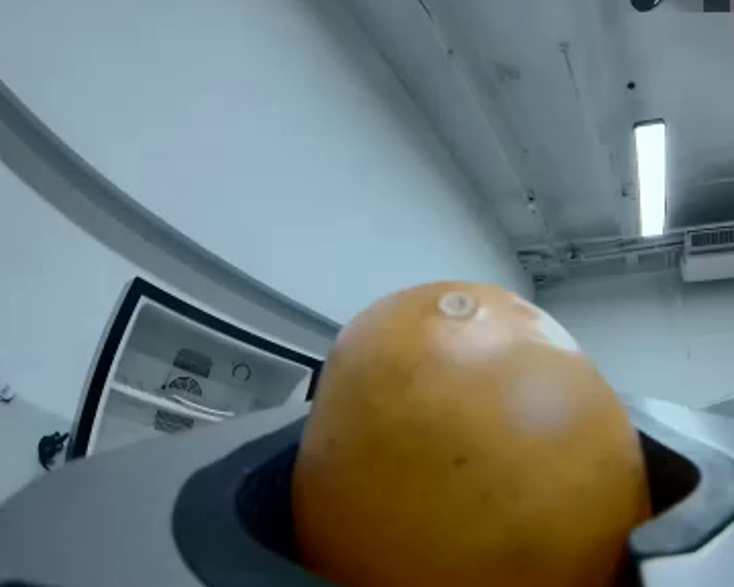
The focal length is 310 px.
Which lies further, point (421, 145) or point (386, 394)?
point (421, 145)

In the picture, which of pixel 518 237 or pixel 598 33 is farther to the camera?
pixel 518 237

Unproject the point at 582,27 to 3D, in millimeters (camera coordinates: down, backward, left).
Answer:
(-1600, -1105, -1173)

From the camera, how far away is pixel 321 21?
1396mm

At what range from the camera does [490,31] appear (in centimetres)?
141.4

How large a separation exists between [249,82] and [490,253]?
7.269ft

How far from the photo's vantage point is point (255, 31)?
1.17 meters

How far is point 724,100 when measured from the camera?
892 mm

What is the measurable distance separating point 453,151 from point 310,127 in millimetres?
1308

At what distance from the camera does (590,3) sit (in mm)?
956

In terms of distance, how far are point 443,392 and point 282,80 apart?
5.406ft

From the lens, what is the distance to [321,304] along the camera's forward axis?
4.817 ft

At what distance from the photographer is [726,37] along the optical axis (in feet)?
1.93

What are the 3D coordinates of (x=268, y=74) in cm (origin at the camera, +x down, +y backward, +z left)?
(-96.3, -124.6, 51.5)

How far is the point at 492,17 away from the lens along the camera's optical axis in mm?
1327

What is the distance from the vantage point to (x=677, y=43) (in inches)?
32.81

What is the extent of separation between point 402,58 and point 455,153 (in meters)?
0.86

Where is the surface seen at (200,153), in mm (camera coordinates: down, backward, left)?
(-493, -1105, 655)

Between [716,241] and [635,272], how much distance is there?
3.438ft

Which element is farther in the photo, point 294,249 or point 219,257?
point 294,249

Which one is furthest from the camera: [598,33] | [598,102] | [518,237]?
[518,237]

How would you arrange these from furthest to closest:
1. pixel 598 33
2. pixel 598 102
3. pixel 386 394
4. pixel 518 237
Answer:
1. pixel 518 237
2. pixel 598 102
3. pixel 598 33
4. pixel 386 394

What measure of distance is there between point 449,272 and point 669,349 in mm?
2341
